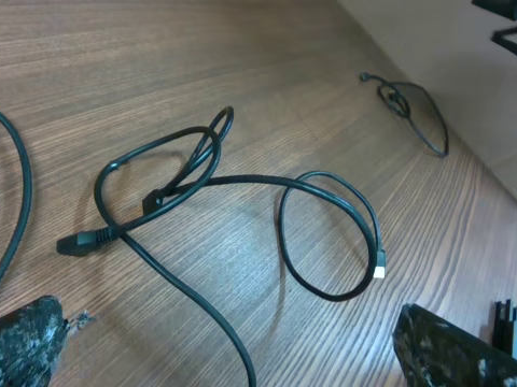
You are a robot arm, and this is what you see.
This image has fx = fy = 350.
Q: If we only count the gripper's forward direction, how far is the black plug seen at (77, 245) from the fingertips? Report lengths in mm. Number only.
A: 129
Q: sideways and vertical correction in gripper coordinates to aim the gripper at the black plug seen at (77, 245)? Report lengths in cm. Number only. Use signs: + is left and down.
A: 10.8, 6.5
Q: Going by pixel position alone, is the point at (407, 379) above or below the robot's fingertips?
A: below
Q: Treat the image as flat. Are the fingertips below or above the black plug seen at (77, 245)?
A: below
